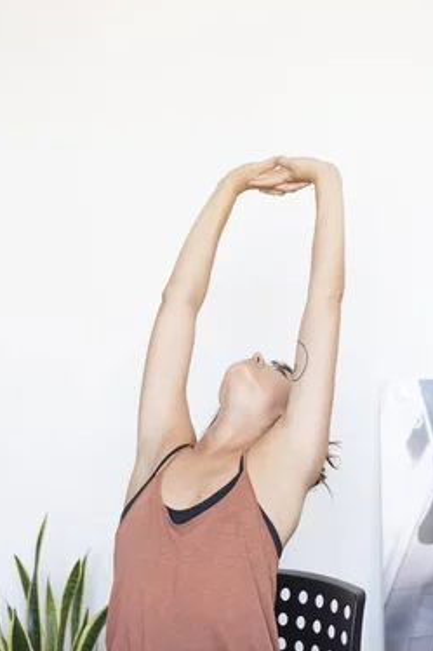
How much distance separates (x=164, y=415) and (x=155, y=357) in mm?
144

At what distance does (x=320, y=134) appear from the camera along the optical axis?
3559mm

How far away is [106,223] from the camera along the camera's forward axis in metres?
3.60

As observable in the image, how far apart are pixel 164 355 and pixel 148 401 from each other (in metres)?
0.11

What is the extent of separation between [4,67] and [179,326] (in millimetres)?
1325

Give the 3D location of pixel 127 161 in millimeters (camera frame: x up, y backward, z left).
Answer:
(503, -3614, 272)

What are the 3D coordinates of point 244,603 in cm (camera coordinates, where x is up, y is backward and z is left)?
(-56, -234, -6)

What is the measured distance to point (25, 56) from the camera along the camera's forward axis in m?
3.67

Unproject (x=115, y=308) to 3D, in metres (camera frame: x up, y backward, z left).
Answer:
(0.05, -3.59, 0.31)

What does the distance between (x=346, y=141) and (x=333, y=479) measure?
39.9 inches

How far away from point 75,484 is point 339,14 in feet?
5.36

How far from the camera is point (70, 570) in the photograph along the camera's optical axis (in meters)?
3.53

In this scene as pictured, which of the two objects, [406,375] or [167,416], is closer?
[167,416]

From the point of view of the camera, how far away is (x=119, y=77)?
3.63m

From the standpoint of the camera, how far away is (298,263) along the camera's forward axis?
3539 mm

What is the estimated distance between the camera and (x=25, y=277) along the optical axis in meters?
3.62

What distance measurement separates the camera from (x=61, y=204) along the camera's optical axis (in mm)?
3622

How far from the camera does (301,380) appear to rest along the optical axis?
254 cm

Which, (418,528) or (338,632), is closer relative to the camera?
(338,632)

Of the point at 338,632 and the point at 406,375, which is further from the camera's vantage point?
the point at 406,375

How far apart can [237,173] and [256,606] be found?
106 cm
